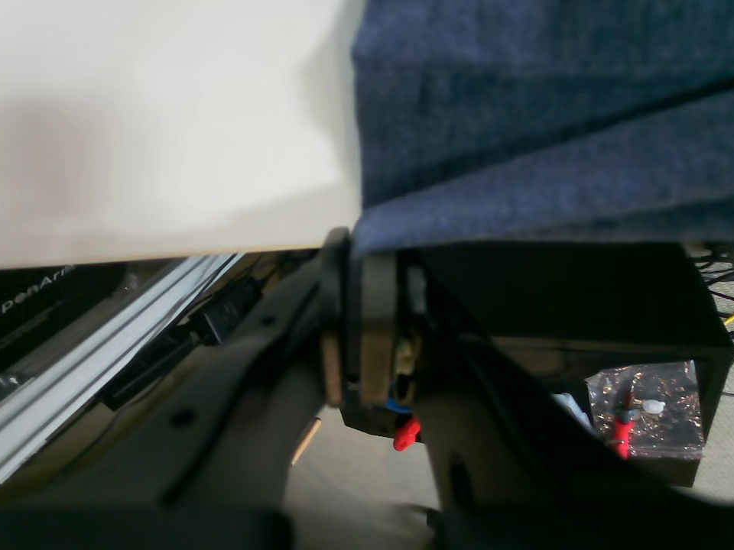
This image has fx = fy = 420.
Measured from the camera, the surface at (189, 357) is 24.9 inches away.
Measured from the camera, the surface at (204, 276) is 24.4 inches away.
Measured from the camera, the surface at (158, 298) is 22.1 inches away.
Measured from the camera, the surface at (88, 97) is 6.2 inches away.
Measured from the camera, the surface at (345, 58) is 4.4 inches away.
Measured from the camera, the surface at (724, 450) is 37.5 inches away.
